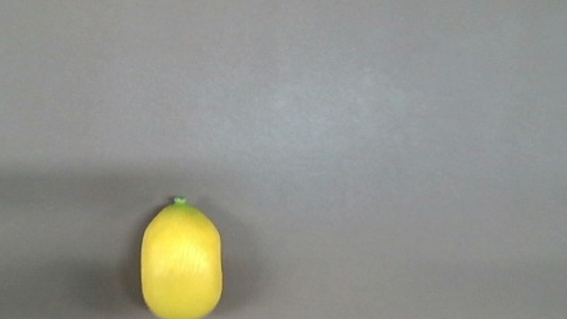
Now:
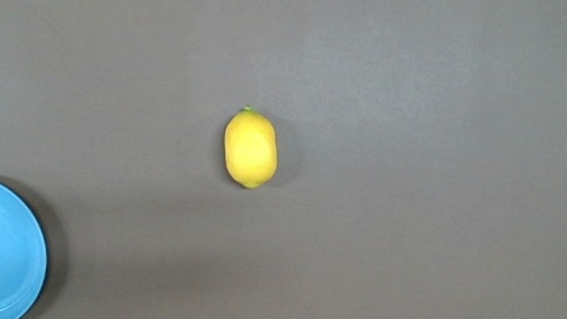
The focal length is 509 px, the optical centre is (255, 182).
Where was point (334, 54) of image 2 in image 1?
[313, 122]
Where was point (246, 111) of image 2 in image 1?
[178, 206]
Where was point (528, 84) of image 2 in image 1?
out of view
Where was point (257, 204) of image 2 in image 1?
out of view
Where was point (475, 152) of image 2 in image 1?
[504, 269]
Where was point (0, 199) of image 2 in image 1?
out of view
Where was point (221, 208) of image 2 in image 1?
out of view
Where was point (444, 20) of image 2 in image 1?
[470, 82]
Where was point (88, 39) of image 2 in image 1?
out of view
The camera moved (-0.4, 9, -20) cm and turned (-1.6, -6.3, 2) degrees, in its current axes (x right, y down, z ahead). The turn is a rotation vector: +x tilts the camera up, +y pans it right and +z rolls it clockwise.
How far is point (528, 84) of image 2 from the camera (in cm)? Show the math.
Same point in image 1: out of view, so can't triangulate
Estimated depth ≈ 59.1 cm
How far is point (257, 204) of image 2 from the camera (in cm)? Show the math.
Same point in image 1: out of view, so can't triangulate
Estimated depth ≈ 61.4 cm
